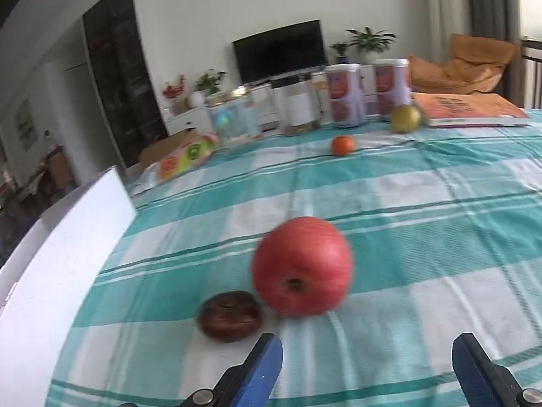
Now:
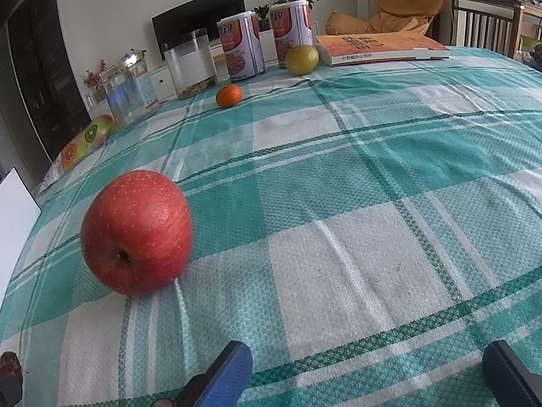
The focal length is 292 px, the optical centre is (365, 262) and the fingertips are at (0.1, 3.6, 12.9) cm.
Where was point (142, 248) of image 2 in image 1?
[323, 282]
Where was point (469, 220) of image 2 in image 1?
out of view
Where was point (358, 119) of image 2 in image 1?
[465, 189]
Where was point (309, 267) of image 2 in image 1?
[443, 311]
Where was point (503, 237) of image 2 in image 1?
out of view
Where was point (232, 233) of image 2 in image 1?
[376, 277]
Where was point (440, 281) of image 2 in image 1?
[532, 328]
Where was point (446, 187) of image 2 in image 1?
[536, 258]
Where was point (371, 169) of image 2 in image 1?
[481, 238]
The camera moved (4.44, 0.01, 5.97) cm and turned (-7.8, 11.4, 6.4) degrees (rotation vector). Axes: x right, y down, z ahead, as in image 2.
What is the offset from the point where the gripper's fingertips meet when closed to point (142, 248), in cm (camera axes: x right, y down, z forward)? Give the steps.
In image 1: (323, 282)
Lens distortion: too large to triangulate
Estimated depth ≈ 10.7 cm
Right of the camera ≈ -10.5 cm
Down from the camera ≈ -0.6 cm
From the fingertips = (right, down, depth) − fingertips = (-10.5, -0.6, 10.7) − (0.1, 3.6, 12.9) = (-10.6, -4.2, -2.2) cm
Would the fingertips close on that exact spot? no
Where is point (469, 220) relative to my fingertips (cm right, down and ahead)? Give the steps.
In image 1: out of view, so can't triangulate
Estimated depth ≈ 16.1 cm
Right of the camera ≈ 6.0 cm
Down from the camera ≈ -2.5 cm
From the fingertips = (right, down, depth) − fingertips = (6.0, -2.5, 16.1) − (0.1, 3.6, 12.9) = (5.9, -6.1, 3.2) cm
Would the fingertips close on that exact spot? no
